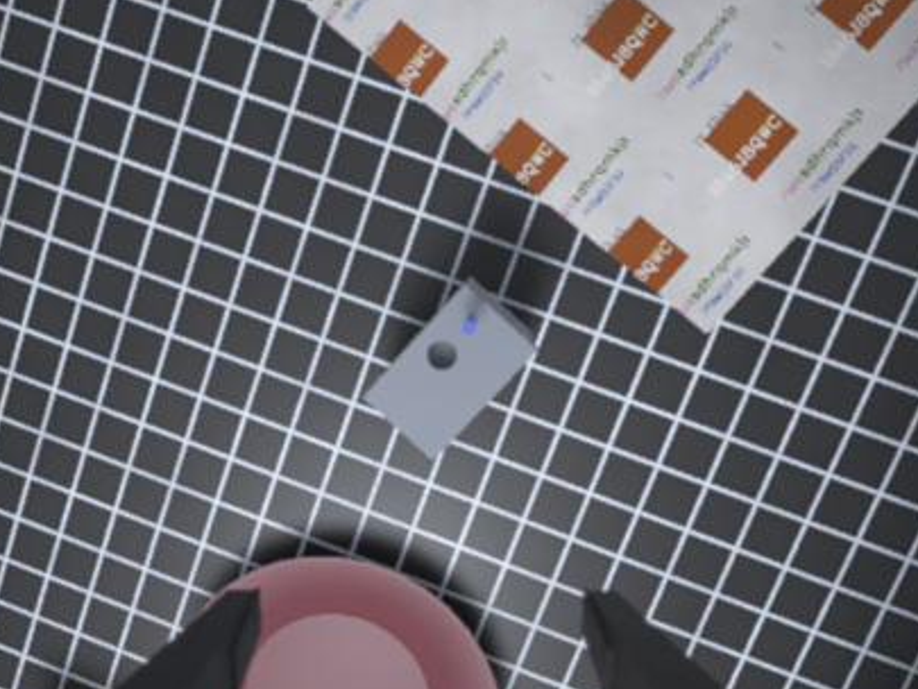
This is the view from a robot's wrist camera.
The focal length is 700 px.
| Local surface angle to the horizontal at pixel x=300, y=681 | 0 deg |
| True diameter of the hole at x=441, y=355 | 1.5 cm |
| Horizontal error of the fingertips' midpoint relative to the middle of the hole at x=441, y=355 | 2.2 cm |
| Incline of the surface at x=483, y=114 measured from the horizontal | 0 deg |
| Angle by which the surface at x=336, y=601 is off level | 21 deg |
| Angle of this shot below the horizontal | 81 deg |
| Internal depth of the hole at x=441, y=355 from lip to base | 1.1 cm |
